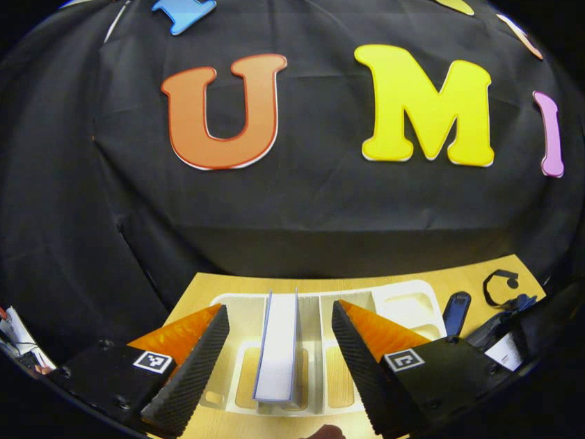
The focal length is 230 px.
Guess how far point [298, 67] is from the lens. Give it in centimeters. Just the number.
32.9
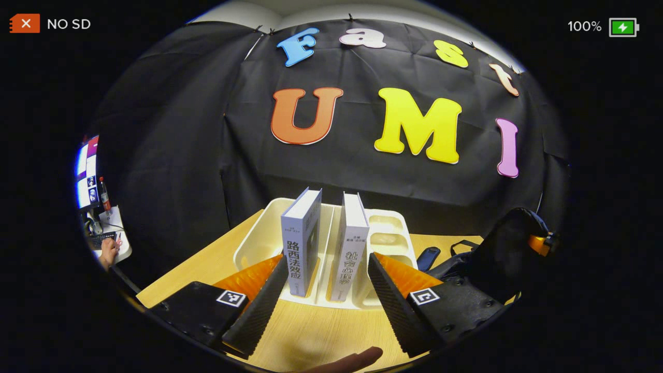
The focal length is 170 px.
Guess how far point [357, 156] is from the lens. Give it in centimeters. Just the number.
60.5
